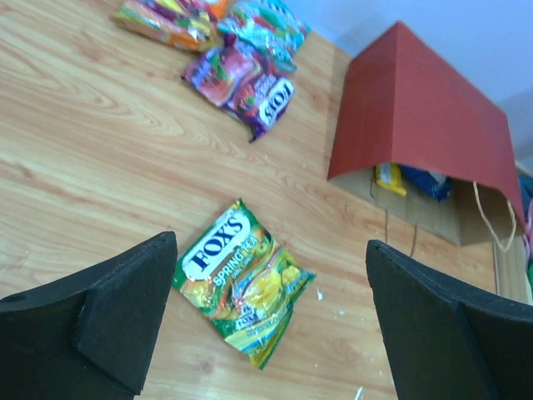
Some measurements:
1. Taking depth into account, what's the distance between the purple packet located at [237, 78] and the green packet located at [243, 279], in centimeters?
26.5
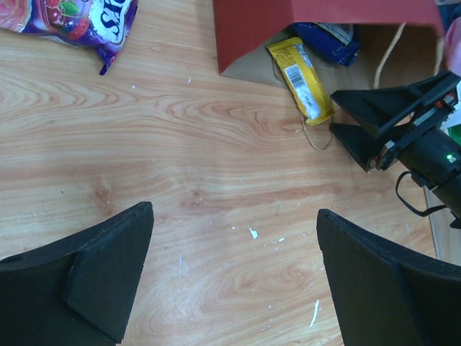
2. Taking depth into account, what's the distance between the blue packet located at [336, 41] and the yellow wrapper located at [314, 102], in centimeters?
9.9
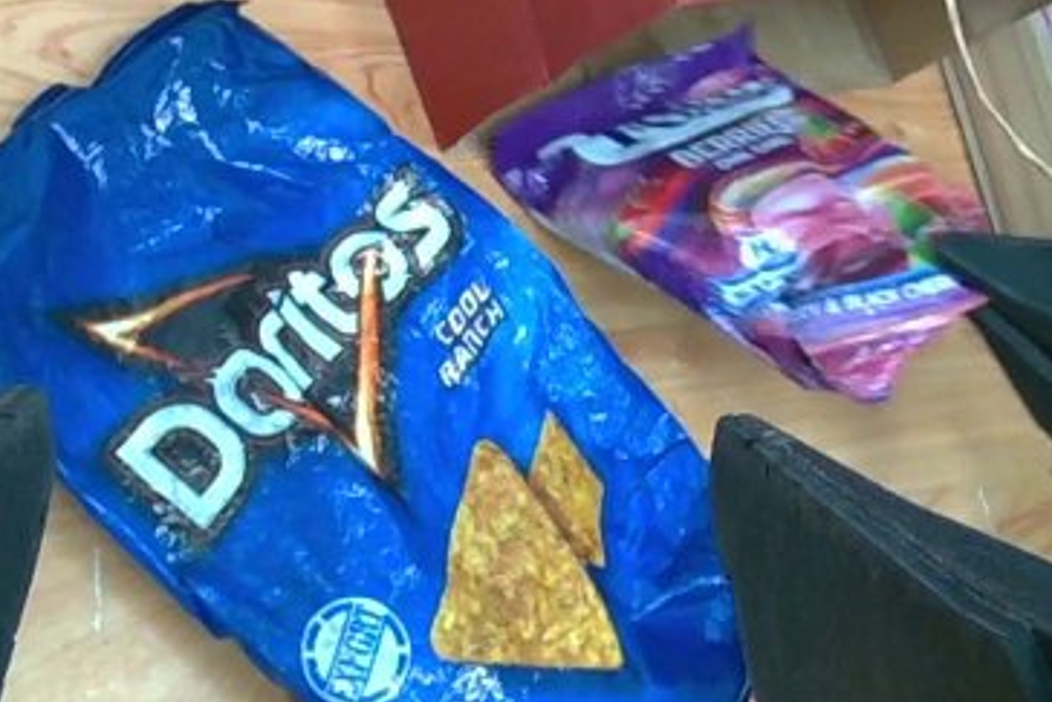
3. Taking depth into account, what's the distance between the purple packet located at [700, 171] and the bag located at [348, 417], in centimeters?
15.1
